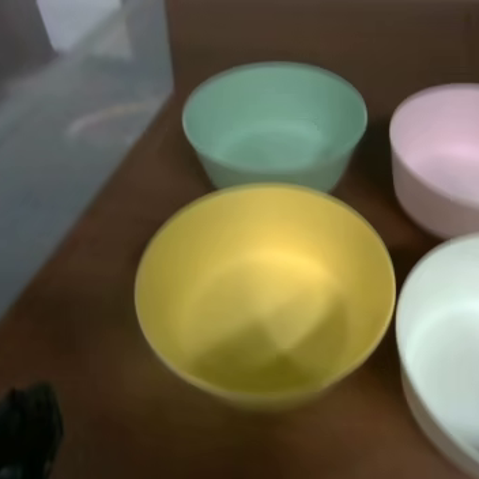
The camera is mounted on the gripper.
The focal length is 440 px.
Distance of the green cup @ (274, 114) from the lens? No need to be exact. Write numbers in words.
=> thirty-five centimetres
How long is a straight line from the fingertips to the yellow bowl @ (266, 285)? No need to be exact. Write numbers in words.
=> seventeen centimetres
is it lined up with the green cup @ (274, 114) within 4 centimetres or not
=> yes
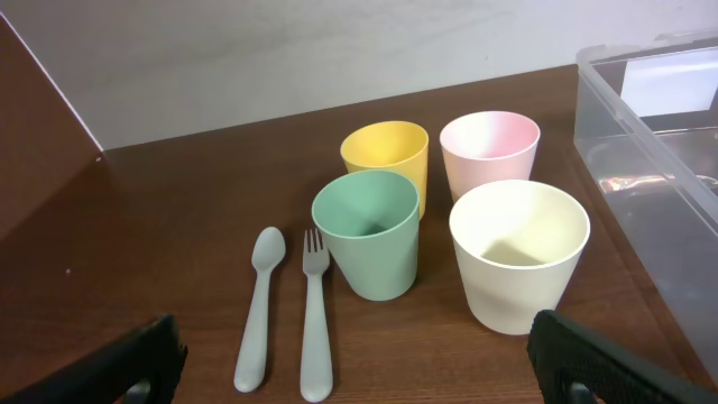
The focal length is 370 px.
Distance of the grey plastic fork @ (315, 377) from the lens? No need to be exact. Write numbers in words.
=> twenty-five centimetres
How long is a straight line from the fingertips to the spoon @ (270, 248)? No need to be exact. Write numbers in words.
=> twenty-eight centimetres
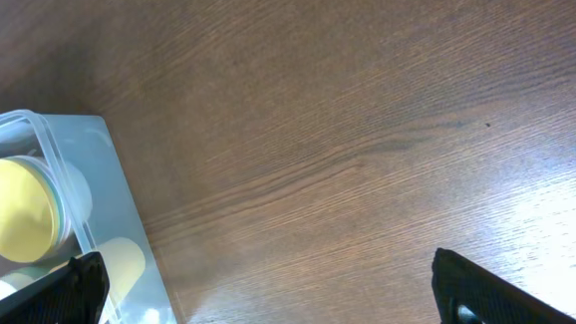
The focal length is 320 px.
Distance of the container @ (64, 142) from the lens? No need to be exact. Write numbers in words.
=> thirty-one centimetres
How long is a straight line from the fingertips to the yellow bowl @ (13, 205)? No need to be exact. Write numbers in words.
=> thirty-eight centimetres
